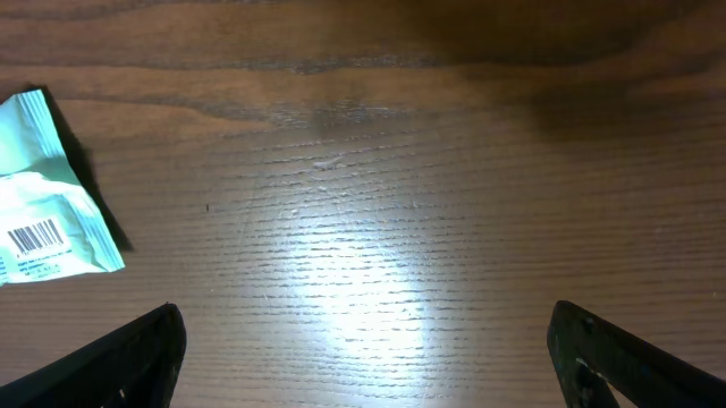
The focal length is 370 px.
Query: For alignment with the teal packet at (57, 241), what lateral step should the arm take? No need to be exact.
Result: Left by 14 centimeters.
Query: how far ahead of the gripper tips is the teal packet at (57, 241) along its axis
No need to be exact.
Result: 7 centimeters.
